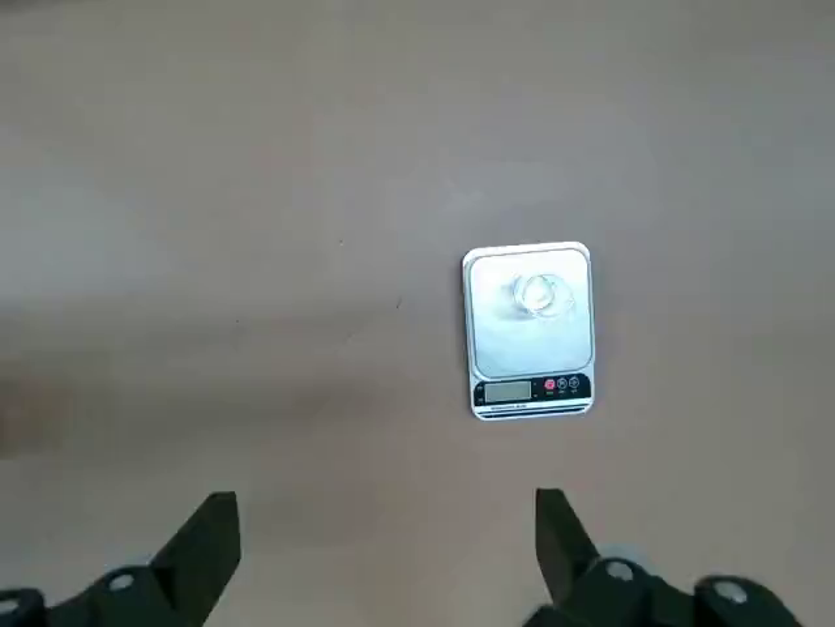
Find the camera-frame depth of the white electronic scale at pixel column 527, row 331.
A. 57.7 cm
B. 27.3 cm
A

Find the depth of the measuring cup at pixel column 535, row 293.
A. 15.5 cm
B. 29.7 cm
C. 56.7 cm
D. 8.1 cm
C

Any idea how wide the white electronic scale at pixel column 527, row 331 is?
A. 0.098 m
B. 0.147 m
B

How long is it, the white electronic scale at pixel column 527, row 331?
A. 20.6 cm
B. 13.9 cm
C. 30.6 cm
A

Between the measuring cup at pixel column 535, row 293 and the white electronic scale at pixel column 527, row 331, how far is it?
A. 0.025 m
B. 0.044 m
B

